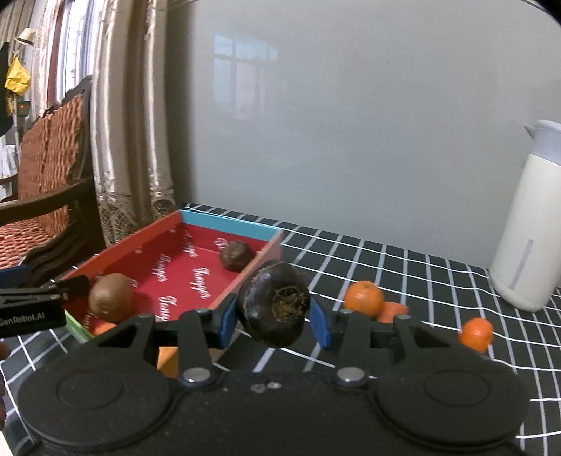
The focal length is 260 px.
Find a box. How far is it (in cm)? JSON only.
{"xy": [170, 262], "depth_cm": 34.5}
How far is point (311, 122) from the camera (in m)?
0.431
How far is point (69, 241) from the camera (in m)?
0.589
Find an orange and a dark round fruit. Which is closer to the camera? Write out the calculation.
Orange: at (363, 296), depth ≈ 24.7 cm
Dark round fruit: at (236, 255), depth ≈ 32.1 cm
Depths: 24.7 < 32.1
Closer to the camera: orange
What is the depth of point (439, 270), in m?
0.339
